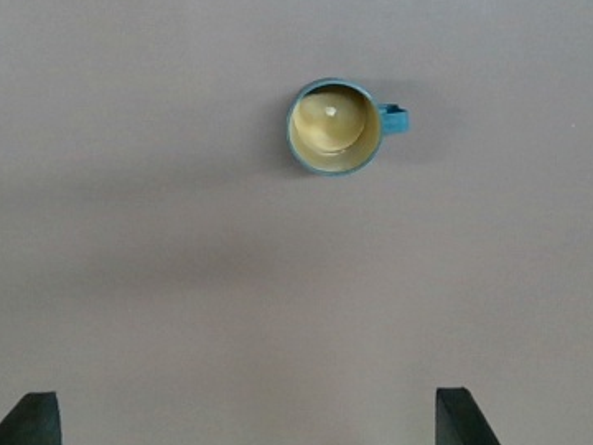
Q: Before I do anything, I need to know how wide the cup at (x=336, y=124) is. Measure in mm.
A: 93 millimetres.
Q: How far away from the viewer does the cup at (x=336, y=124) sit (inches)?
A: 24.8 inches.
